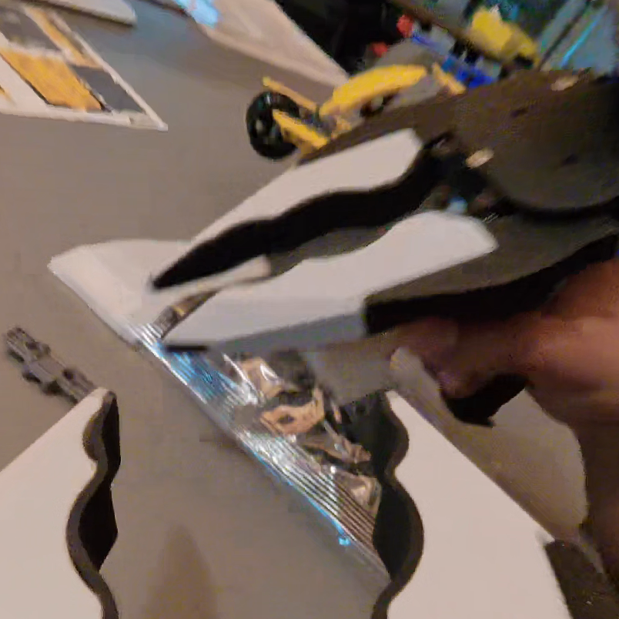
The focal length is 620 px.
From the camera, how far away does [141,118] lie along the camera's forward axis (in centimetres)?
44.4

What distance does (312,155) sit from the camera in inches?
9.46

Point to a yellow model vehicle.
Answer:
[349,108]

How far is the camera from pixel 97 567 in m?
0.078

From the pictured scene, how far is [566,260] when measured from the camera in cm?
18.7

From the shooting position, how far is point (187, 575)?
0.185 m

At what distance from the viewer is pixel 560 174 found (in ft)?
0.665

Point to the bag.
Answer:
(284, 428)

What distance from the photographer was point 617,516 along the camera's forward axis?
27.8cm

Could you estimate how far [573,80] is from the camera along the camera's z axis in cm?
23.5
